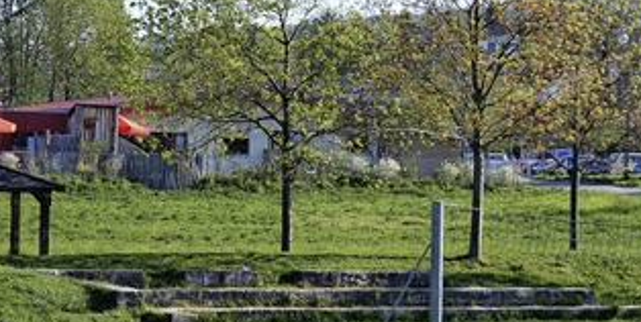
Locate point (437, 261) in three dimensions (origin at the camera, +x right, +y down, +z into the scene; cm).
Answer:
(121, 104, 1515)

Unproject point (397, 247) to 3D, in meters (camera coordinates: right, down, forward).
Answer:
(1.48, 1.68, 28.43)

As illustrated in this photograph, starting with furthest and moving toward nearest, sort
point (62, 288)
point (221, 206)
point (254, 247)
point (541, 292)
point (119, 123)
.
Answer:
point (119, 123) > point (221, 206) > point (254, 247) > point (541, 292) > point (62, 288)

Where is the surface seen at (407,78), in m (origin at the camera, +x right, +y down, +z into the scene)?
(1.56, -1.49, 26.53)

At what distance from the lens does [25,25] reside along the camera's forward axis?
78.2 meters

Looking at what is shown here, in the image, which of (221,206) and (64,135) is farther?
(64,135)

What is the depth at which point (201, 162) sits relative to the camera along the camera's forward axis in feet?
139

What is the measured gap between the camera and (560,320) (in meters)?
22.4

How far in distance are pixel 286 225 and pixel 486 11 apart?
5.30 meters

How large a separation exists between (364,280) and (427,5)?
5.92 metres

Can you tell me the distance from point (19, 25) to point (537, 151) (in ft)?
181

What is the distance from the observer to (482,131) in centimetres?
2632

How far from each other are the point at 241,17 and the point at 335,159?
330 centimetres

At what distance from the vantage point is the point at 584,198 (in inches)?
1627

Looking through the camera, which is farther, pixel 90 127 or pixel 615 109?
pixel 90 127

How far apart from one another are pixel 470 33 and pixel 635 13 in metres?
6.43

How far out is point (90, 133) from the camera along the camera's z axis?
54.2 metres

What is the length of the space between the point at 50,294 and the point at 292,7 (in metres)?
10.2

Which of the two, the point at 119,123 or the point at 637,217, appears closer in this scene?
the point at 637,217

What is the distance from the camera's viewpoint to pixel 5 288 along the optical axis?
1853 centimetres

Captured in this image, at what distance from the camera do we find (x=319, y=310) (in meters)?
21.2

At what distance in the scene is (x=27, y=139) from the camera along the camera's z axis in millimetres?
56560

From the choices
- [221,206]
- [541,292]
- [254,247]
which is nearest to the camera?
[541,292]
